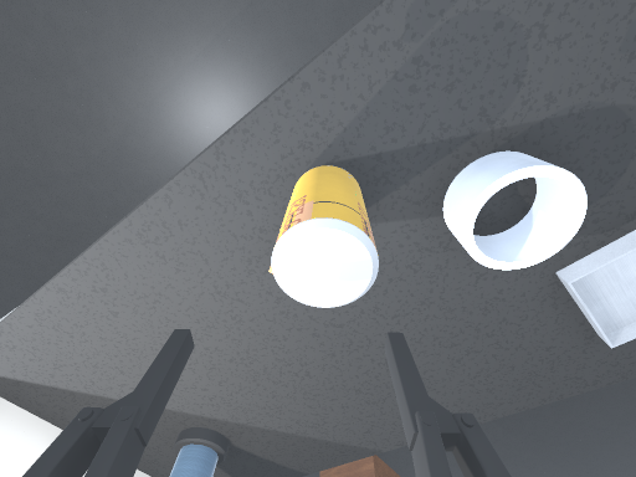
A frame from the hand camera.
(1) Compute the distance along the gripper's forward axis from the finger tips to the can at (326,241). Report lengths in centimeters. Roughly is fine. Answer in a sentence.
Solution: The fingertips would draw level with the can at (326,241) after a forward move of 4 cm.
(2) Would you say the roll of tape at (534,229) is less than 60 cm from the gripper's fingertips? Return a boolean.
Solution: True
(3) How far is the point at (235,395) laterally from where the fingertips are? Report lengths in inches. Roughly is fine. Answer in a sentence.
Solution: The lateral offset of the point at (235,395) from the gripper fingertips is 4 in to the left.
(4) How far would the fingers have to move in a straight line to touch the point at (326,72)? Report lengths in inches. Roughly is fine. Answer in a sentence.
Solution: The distance separating the point at (326,72) from the fingertips is 8 in.
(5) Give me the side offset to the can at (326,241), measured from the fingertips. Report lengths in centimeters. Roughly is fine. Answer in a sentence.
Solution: Relative to the jaws, the side-to-side position of the can at (326,241) is 2 cm to the right.
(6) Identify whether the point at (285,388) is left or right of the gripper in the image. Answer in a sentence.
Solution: Measured against the claw, the point at (285,388) lies left.
